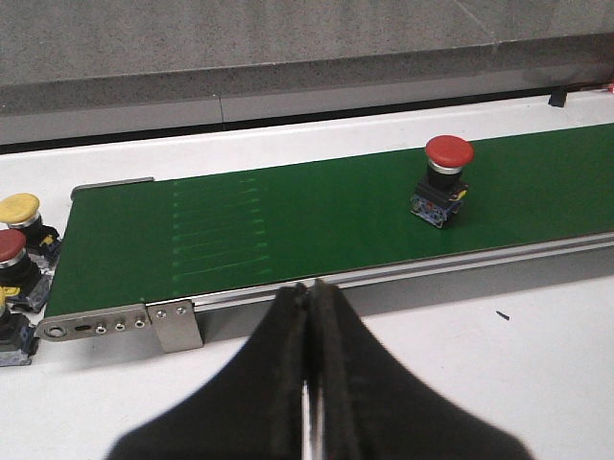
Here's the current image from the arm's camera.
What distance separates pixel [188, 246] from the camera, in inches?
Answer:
16.2in
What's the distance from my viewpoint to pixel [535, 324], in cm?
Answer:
43.9cm
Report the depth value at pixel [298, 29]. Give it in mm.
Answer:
641mm
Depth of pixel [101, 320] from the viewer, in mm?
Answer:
364mm
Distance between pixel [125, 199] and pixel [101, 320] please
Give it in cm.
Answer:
13.4cm
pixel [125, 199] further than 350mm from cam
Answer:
yes
